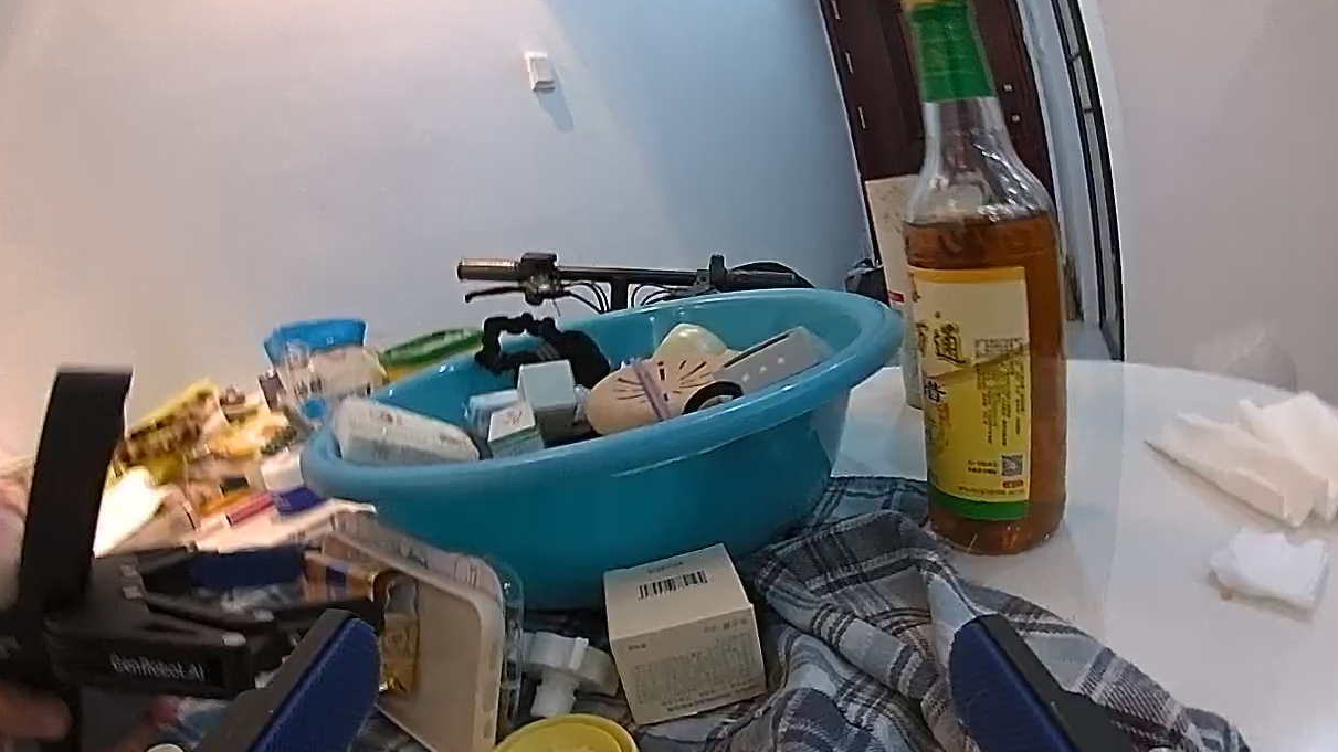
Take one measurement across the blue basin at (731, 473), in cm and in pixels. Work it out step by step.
Real span ≈ 23.1 cm
Edges: (397, 526), (889, 361)
Span in pixels = √((889 - 397)² + (526 - 361)²) = 519 px
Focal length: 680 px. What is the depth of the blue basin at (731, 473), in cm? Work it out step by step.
Distance = focal length · real span / span in pixels = 680 · 23.1 / 519 = 30.3 cm
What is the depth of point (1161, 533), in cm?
25.9
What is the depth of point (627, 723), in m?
0.24
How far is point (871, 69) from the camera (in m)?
3.56
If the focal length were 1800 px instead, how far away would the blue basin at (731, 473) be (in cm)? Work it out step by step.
Distance = focal length · real span / span in pixels = 1800 · 23.1 / 519 = 80.1 cm
